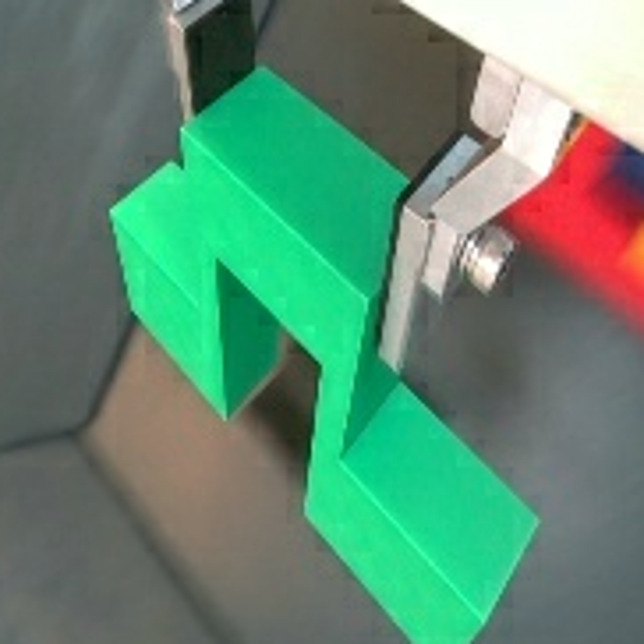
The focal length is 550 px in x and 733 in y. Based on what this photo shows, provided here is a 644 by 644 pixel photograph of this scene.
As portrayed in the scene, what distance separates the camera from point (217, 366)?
0.656ft

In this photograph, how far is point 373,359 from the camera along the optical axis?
14.6 centimetres

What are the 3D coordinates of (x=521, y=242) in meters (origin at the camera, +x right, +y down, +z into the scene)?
(0.140, -0.042, 0.403)

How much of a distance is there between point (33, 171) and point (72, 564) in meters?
0.27

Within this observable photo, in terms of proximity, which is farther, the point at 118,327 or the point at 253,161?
the point at 118,327

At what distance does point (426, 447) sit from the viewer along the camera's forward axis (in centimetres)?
17.1

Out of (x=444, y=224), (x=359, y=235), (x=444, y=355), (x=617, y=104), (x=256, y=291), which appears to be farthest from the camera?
(x=444, y=355)

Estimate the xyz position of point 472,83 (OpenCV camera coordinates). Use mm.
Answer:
(110, -132, 421)

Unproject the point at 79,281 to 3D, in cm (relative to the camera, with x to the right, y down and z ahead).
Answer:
(-22.0, -2.8, 48.6)

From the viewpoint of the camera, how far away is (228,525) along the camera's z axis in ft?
1.56

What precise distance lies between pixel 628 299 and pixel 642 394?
0.253 ft

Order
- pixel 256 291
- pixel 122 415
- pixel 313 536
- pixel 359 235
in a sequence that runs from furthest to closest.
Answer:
1. pixel 122 415
2. pixel 313 536
3. pixel 256 291
4. pixel 359 235

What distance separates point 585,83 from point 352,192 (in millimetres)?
71

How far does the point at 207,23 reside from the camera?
138 millimetres

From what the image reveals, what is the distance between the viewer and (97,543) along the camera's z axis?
1.636 feet

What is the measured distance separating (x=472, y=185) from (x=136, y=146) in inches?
16.20

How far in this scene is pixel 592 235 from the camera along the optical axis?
1.086 ft

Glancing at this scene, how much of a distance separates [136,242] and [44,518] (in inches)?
15.43

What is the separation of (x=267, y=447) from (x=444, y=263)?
373 millimetres

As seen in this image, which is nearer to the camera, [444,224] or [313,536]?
[444,224]

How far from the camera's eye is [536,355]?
40.0cm

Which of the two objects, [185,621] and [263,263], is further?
[185,621]

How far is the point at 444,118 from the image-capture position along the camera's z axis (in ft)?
1.40
